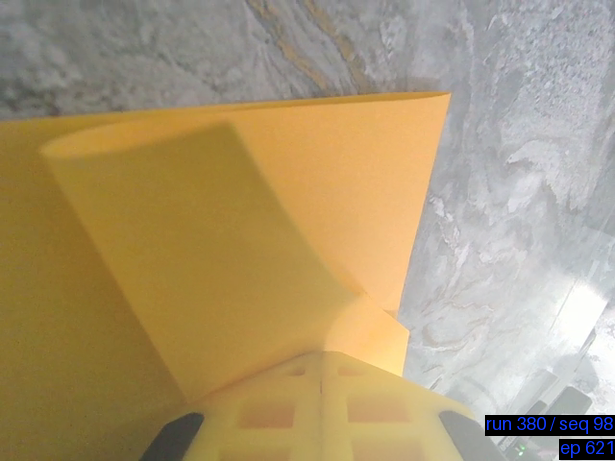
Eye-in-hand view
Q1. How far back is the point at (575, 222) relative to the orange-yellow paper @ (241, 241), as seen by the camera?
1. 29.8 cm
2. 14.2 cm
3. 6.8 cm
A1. 2

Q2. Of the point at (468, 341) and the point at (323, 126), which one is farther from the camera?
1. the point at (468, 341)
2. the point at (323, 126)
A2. 1

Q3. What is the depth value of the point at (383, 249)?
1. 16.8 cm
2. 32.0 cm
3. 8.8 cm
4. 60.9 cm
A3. 3

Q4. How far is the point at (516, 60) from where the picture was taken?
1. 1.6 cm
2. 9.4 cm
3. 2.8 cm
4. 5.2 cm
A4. 2

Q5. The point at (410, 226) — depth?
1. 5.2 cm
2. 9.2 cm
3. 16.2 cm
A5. 2

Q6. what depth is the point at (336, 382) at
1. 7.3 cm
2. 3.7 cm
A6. 1

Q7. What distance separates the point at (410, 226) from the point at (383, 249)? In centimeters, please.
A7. 1.0 cm

